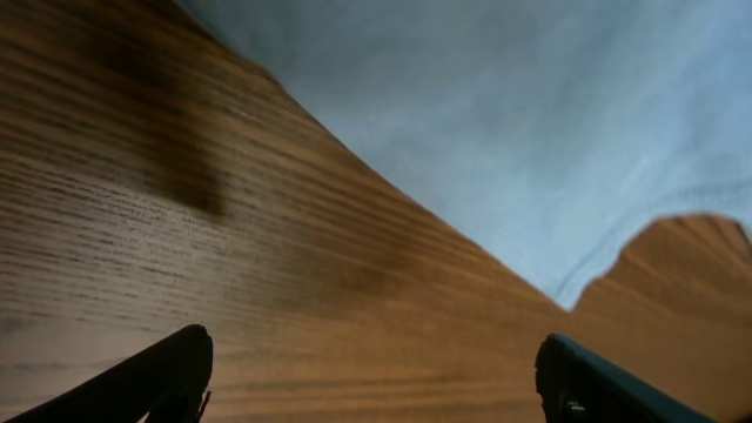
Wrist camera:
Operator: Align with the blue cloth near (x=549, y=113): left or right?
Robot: Right
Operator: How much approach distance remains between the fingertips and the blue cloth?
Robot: 5.9 centimeters
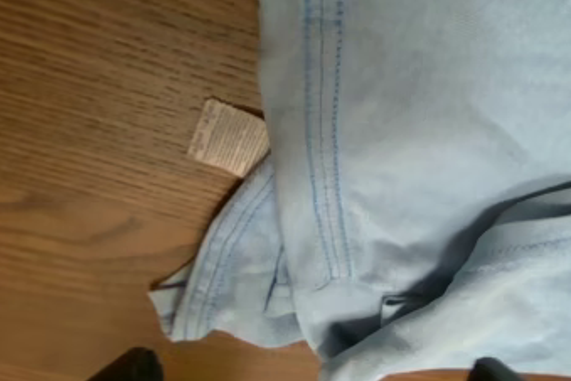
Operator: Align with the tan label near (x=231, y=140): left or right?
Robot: Left
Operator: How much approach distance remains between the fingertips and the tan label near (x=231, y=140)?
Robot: 11.0 centimeters
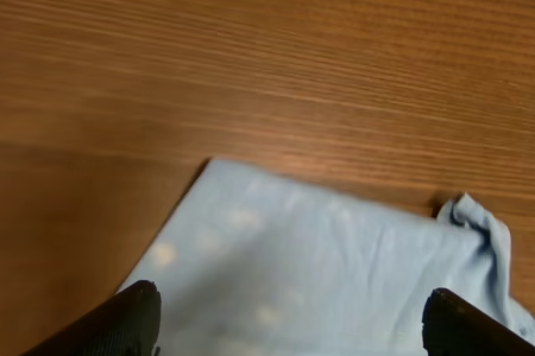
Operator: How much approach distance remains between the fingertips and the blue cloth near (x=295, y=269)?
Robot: 8.5 centimeters
